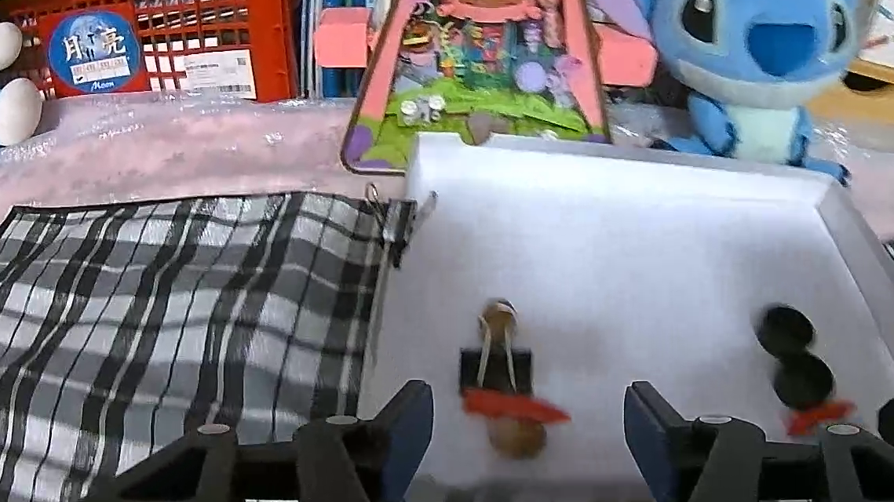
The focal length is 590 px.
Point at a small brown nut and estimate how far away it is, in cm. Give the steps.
Pixel: (516, 438)
Edge pixels: (488, 436), (546, 442)
Span in the image = √((546 − 488)² + (442 − 436)²) = 58 px
Real span ≈ 2.5 cm
Distance from the camera = focal length × real span ÷ span in the image = 590 × 2.5 ÷ 58 = 25.4 cm
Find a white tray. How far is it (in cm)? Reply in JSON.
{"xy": [638, 265], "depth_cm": 33.1}
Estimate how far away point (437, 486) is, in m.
0.22
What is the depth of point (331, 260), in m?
0.30
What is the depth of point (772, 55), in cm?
33.1
